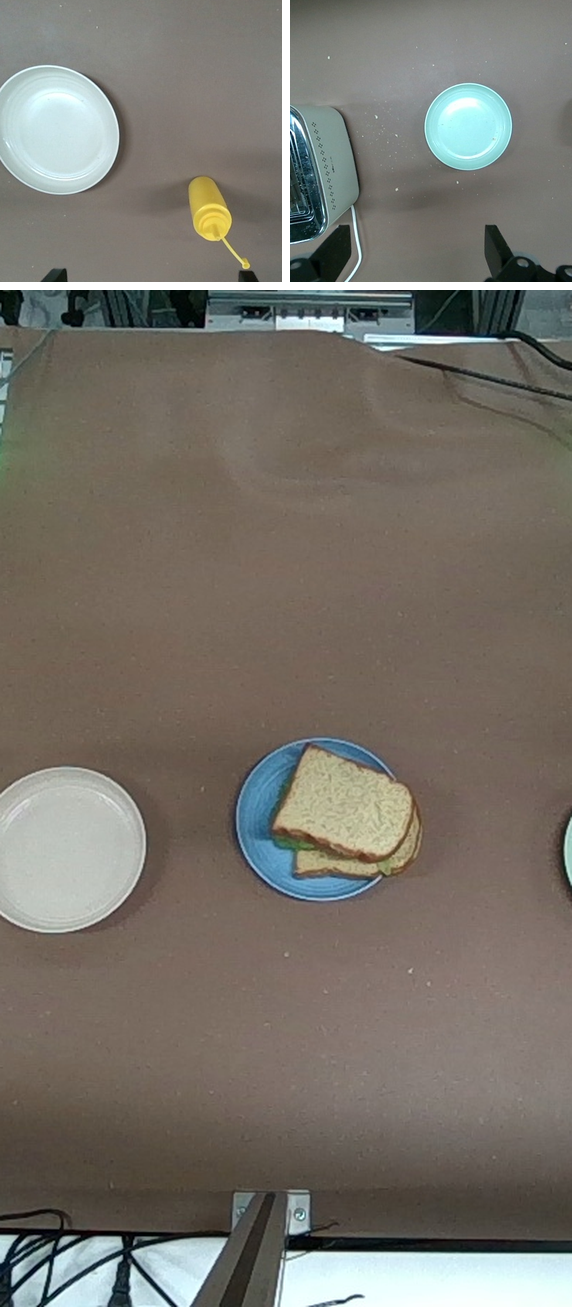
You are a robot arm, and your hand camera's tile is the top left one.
Q: How far forward must the end effector still travel before its fingertips draw even with the bottle seen at 207,207 (inches)?
A: 7.6 inches
Q: Please report the left/right offset of the bottle seen at 207,207 from the gripper. In inches, please.
A: right 2.1 inches
